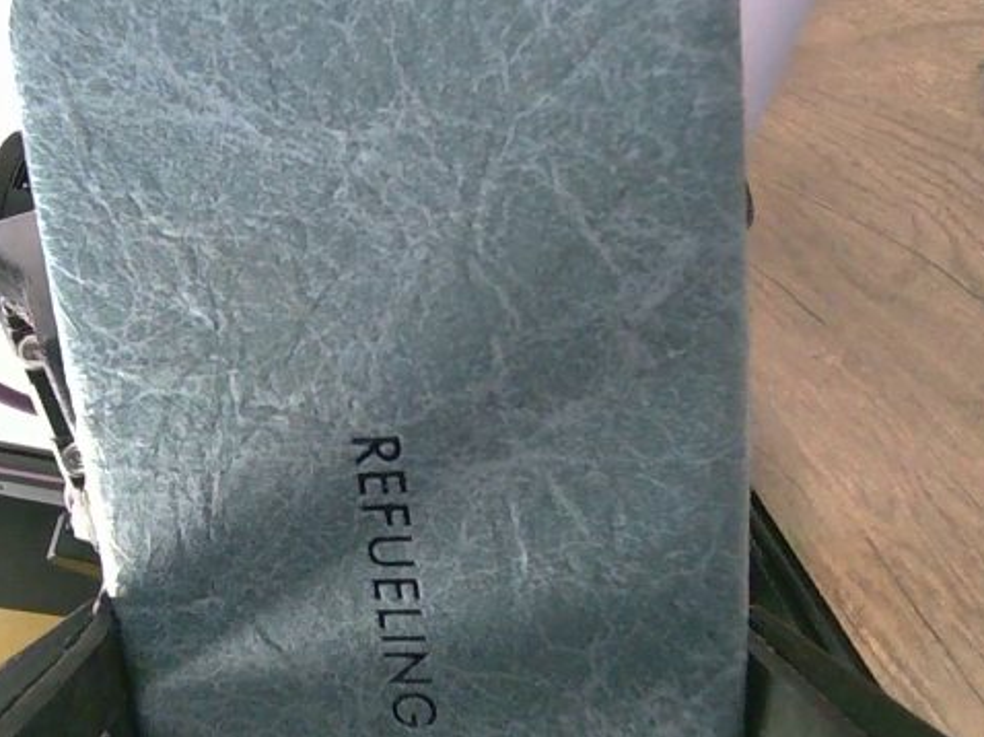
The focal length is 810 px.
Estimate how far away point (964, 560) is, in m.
0.371
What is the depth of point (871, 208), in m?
0.484
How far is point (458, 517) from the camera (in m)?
0.075
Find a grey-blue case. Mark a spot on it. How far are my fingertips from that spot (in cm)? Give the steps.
Where the fingertips would meet: pixel (429, 648), depth: about 9.5 cm
Grey-blue case: pixel (385, 143), depth: about 6.9 cm
Forward = object depth - fingertip depth = 6.9 - 9.5 = -2.6 cm
Right of the fingertips: about -0.4 cm
Down from the fingertips: about -5.3 cm
Distance = sqrt(forward^2 + right^2 + down^2) = sqrt((-2.6)^2 + (-0.4)^2 + (-5.3)^2) = 5.9 cm
